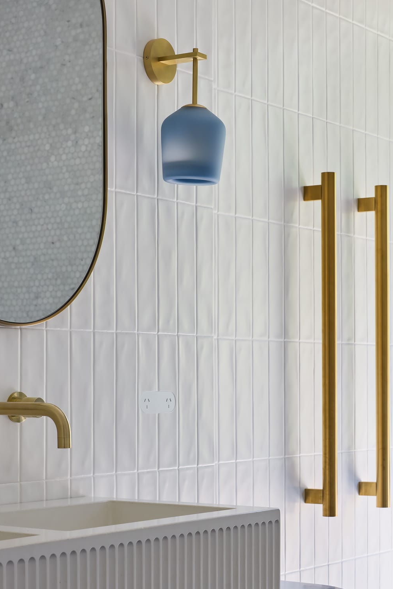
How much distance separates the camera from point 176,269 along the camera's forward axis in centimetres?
219

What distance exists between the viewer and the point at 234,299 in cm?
241

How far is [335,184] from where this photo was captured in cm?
281

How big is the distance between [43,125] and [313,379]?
3.64ft

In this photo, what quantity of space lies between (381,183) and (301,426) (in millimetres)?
792

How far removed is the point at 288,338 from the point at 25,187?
97 centimetres

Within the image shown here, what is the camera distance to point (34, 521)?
5.69 ft

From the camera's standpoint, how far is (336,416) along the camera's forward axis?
2720 mm

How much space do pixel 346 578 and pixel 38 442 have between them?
1.26 metres

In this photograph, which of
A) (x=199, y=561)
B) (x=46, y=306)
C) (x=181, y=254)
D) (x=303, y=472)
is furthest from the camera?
(x=303, y=472)

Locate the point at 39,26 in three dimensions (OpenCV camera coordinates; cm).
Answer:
(-27, -47, 190)

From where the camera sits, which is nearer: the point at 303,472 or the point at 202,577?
the point at 202,577

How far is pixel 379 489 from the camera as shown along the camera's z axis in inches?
111

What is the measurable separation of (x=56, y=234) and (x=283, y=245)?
2.78ft

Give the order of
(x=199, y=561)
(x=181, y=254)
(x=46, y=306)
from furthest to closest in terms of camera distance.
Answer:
(x=181, y=254), (x=46, y=306), (x=199, y=561)

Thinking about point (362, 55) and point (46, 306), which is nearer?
point (46, 306)

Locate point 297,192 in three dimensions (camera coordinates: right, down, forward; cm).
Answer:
(25, -25, 269)

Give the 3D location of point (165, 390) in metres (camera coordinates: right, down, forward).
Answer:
(-0.06, 0.19, 2.14)

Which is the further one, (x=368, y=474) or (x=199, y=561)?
(x=368, y=474)

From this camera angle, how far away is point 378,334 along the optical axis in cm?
286

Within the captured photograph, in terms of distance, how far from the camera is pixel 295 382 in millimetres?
2641

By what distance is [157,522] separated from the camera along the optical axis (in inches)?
58.6

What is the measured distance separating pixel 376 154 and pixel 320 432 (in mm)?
823
